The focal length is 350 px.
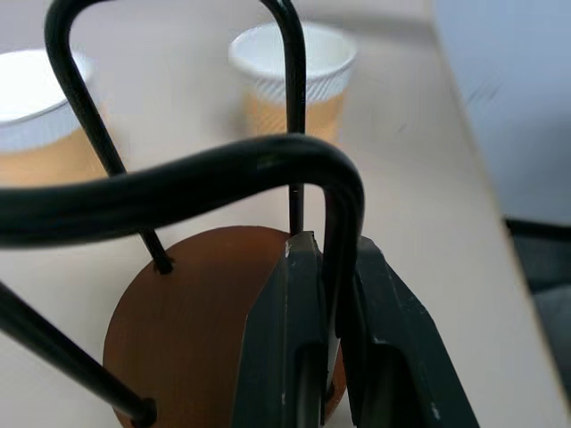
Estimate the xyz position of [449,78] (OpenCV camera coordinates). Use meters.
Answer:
(0.157, -0.131, 0.334)

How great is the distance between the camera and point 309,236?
83 millimetres

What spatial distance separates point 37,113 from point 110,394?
0.156m

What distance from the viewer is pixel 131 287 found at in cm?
13.4

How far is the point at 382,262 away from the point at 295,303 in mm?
21

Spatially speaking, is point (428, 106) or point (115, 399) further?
point (428, 106)

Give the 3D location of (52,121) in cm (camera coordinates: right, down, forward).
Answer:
(-12.1, -4.9, 18.0)

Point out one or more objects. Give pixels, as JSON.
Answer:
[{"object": "disc", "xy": [195, 331]}]

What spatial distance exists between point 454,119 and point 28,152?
0.305 metres

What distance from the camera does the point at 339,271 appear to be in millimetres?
67

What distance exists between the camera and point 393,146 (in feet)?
0.900

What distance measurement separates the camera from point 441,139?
281 millimetres

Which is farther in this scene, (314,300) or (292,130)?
(292,130)

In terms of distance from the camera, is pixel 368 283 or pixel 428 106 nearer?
pixel 368 283

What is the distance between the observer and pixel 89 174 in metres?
0.217

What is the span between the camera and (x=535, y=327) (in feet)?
0.604

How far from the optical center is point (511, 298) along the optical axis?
0.195 metres

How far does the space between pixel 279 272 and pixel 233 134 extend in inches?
8.48
